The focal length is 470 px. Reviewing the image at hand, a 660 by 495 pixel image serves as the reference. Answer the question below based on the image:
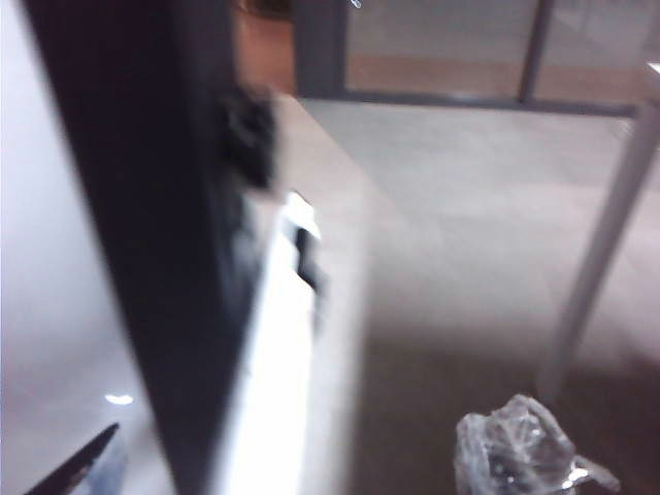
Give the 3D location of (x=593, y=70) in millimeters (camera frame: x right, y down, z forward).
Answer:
(1310, -893, 2396)

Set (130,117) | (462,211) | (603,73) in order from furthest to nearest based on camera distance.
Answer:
(603,73) → (462,211) → (130,117)

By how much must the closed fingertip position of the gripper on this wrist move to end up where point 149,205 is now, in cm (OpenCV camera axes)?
(-3.2, -4.6, 0.7)

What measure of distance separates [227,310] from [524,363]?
1.241 m

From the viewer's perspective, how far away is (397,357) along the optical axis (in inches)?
47.59

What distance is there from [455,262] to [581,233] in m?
0.533

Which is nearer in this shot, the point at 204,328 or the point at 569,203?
the point at 204,328

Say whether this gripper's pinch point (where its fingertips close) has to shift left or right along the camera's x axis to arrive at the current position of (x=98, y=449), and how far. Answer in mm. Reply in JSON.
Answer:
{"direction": "left", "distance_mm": 34}

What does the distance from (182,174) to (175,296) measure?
0.118 ft

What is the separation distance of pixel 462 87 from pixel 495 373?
1677mm

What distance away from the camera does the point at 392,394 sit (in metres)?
1.168

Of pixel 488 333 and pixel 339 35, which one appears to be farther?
pixel 339 35

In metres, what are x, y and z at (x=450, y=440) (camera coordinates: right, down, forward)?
(0.262, 0.447, 1.080)

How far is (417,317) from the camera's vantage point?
1315mm

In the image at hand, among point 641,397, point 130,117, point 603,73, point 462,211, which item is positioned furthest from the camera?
point 603,73

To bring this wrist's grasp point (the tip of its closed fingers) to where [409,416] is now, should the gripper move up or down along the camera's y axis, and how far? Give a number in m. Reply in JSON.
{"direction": "down", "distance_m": 0.370}

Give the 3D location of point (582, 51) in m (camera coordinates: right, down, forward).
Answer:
(1.225, -0.971, 2.343)

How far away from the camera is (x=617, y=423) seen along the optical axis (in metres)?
1.098

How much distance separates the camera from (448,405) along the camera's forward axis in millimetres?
1145

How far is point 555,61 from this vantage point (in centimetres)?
237.4

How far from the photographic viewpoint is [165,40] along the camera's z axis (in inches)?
3.27

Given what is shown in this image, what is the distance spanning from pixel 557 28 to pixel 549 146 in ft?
1.909

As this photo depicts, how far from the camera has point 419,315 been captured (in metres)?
1.322

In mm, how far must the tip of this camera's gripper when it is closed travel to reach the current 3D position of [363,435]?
1072

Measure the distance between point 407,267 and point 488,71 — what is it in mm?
1401

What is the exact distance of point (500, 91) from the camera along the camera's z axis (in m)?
2.422
